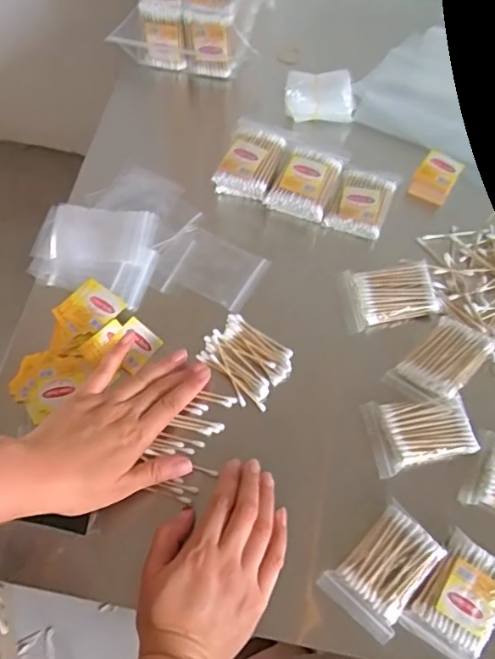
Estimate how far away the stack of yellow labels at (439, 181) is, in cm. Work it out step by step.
Endpoints: (447, 155), (422, 200)
Physical size ≈ 5.6 cm
Size in pixels = √((447 − 422)² + (200 − 155)²) = 51 px
Focal length ≈ 520 px
Distance = focal length × physical size / size in pixels = 520 × 5.6 / 51 = 57.1 cm
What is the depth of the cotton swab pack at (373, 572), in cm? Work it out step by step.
Endpoints: (428, 532), (350, 616)
Physical size ≈ 9.2 cm
Size in pixels = √((428 − 350)² + (616 − 532)²) = 115 px
Distance = focal length × physical size / size in pixels = 520 × 9.2 / 115 = 41.6 cm
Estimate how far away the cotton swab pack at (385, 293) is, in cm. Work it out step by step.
Endpoints: (345, 304), (433, 282)
Physical size ≈ 8.8 cm
Size in pixels = √((433 − 345)² + (304 − 282)²) = 91 px
Distance = focal length × physical size / size in pixels = 520 × 8.8 / 91 = 50.3 cm
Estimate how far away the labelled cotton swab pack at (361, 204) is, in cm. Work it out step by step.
Endpoints: (380, 173), (356, 237)
Physical size ≈ 7.4 cm
Size in pixels = √((380 − 356)² + (237 − 173)²) = 68 px
Distance = focal length × physical size / size in pixels = 520 × 7.4 / 68 = 56.6 cm
